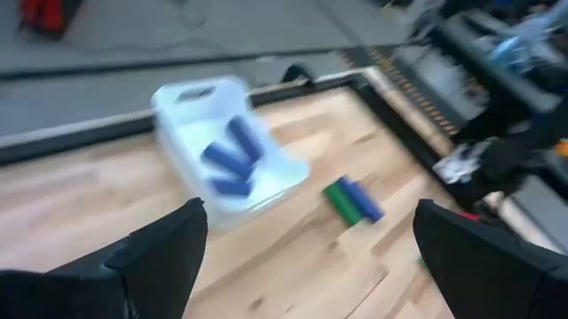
(1) How far are the tips of the gripper jaws from the blue block at pixel x=359, y=198, in centimeters? Number only.
Solution: 38
(2) Along the gripper's forward direction, how far do the fingertips have left to the white bin at pixel x=198, y=105, in centimeters? Number only.
Solution: 33
(3) Do you know how far the fingertips are from the green block at pixel x=346, y=208, in centimeters? Number only.
Solution: 36
(4) Which direction and how far sideways to align the fingertips with the white bin at pixel x=198, y=105, in centimeters? Number only. Use signs: + is right.
Solution: -14
